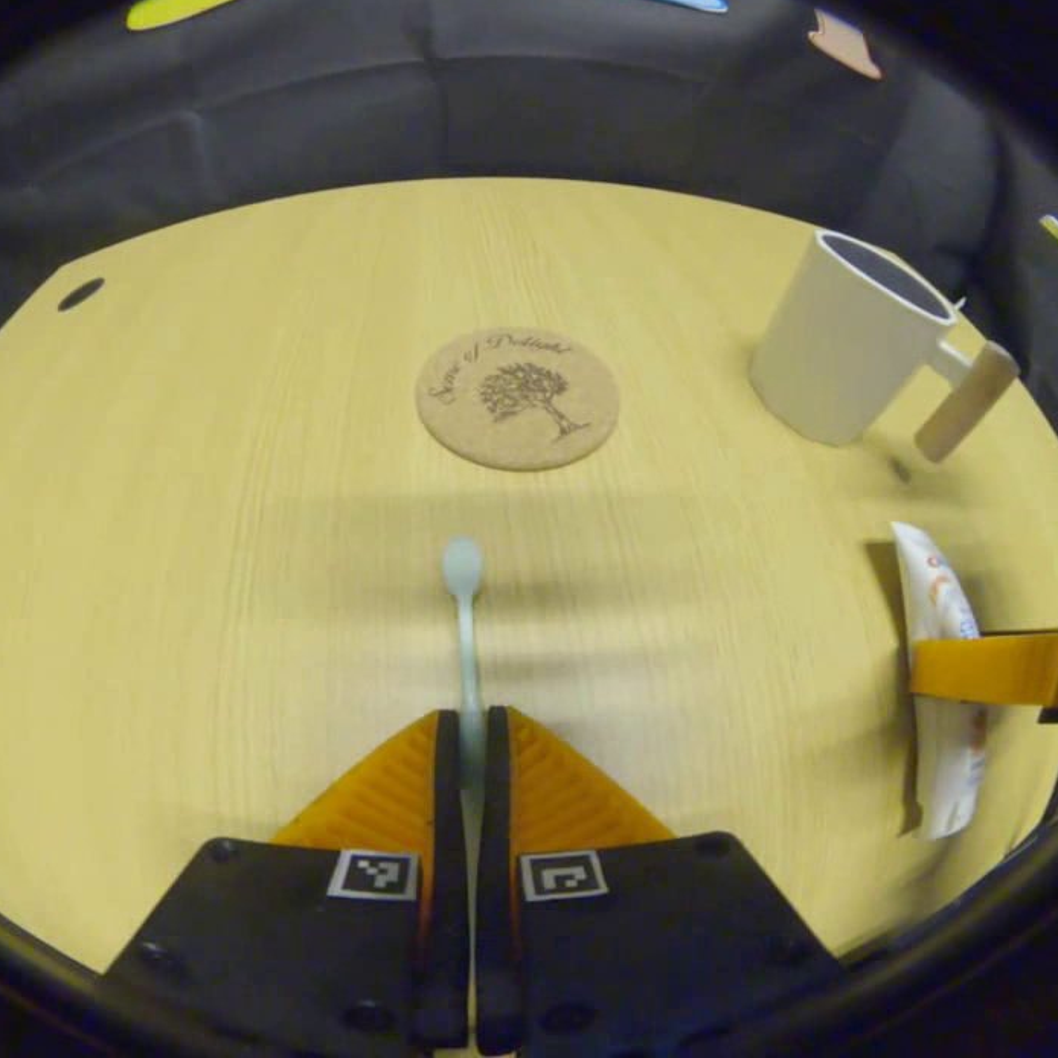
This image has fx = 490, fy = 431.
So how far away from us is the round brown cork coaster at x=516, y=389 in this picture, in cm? approximately 23.8 cm
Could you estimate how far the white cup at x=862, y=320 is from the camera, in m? approximately 0.150 m
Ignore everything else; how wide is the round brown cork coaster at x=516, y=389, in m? approximately 0.102 m
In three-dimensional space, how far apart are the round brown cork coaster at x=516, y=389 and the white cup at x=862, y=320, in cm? approximately 18.1 cm
